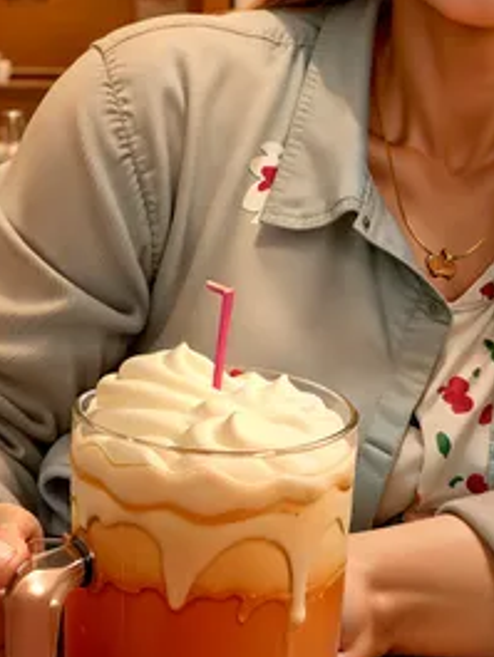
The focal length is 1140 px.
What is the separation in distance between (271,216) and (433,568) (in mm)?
380

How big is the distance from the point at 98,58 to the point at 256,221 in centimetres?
25

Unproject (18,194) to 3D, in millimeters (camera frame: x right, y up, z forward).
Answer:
(-219, 128, 1094)

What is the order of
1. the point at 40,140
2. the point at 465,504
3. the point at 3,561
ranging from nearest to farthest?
1. the point at 3,561
2. the point at 465,504
3. the point at 40,140

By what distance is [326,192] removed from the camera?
110cm

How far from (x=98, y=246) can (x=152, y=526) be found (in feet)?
1.81

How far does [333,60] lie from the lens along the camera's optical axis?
1.19m

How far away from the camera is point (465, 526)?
3.03ft

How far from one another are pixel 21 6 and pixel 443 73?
949 cm

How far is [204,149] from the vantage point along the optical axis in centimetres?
114

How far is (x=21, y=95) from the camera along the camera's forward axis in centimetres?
869

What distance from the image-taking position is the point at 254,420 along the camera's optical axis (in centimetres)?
60

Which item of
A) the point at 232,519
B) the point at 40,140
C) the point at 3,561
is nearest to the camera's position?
the point at 232,519

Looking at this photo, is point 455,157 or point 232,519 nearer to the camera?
point 232,519

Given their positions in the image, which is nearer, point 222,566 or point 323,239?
point 222,566

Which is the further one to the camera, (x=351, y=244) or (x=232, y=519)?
(x=351, y=244)

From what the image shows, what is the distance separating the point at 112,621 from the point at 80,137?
1.98 ft

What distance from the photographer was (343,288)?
1096mm

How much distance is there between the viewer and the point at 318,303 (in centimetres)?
109

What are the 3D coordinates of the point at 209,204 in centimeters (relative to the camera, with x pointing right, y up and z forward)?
(-4, 12, 112)

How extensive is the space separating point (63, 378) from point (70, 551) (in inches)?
18.3

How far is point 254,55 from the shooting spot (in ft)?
3.91

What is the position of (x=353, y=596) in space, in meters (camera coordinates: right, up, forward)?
(0.08, -0.20, 0.84)
